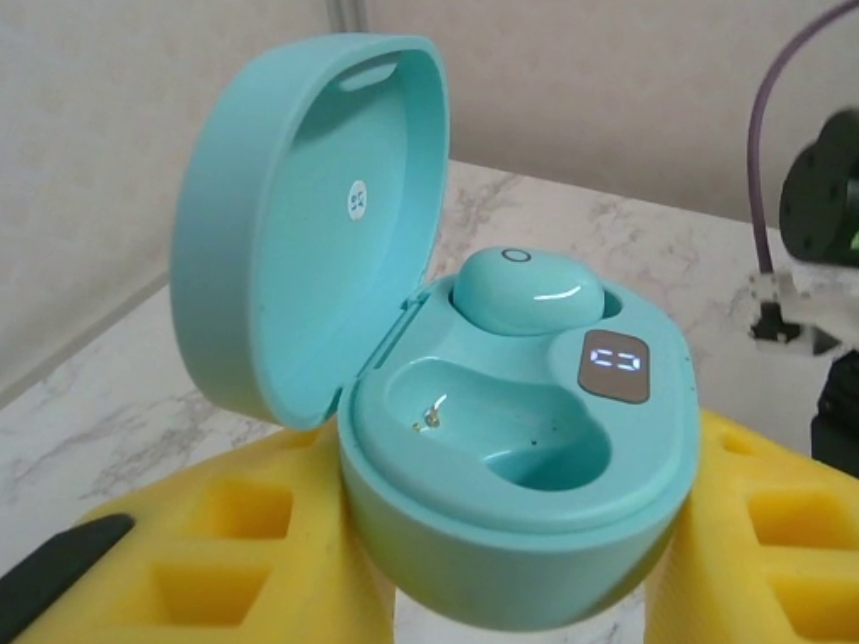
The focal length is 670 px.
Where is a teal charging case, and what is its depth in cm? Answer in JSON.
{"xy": [510, 396], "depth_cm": 8.6}
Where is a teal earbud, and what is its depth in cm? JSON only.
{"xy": [528, 308], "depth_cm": 9.9}
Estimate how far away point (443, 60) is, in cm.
84.4
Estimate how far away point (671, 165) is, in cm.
79.4
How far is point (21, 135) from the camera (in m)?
0.523
